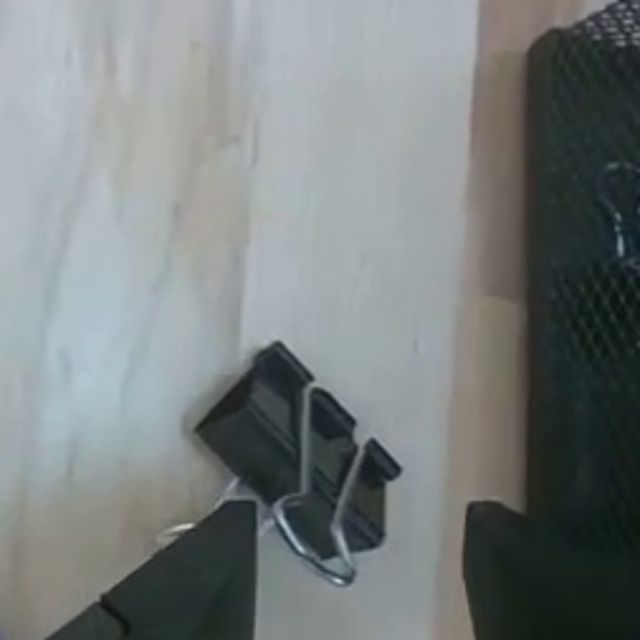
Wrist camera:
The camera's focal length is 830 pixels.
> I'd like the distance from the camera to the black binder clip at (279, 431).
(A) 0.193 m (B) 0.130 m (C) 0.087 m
B
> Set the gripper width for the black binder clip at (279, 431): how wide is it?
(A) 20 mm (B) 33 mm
A
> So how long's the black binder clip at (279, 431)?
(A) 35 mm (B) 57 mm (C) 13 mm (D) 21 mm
A
